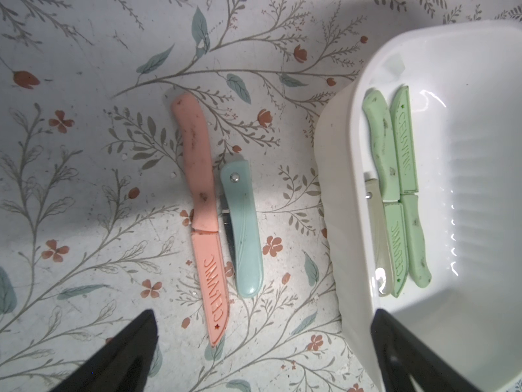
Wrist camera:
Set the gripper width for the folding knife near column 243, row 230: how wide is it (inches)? Edge to edge, the folding knife near column 243, row 230 spans 1.0 in.
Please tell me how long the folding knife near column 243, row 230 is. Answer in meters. At full length, the folding knife near column 243, row 230 measures close to 0.096 m.
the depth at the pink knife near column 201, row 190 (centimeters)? The estimated depth of the pink knife near column 201, row 190 from the camera is 14.8 cm.
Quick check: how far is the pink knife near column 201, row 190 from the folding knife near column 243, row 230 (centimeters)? The segment joining the pink knife near column 201, row 190 and the folding knife near column 243, row 230 has a length of 4.0 cm.
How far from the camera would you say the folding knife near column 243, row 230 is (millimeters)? In camera coordinates, the folding knife near column 243, row 230 has a depth of 158 mm.
